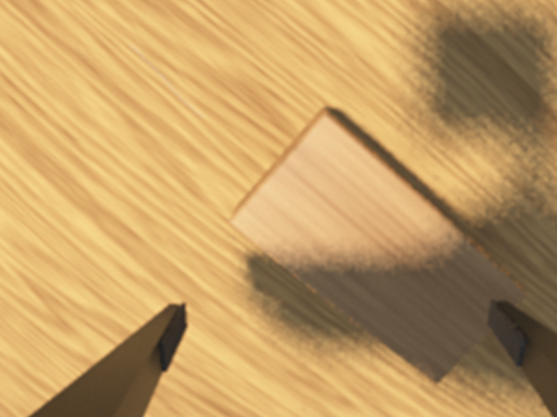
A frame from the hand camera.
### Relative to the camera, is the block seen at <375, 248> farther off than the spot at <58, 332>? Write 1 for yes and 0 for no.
0

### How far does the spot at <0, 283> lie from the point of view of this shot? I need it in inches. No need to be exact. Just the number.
9

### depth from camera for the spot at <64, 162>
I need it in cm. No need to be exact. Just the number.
21

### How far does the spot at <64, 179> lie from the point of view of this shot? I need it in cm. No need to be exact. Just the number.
21

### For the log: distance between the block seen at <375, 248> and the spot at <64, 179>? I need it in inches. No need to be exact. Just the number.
5

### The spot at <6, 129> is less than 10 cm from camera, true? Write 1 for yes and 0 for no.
0

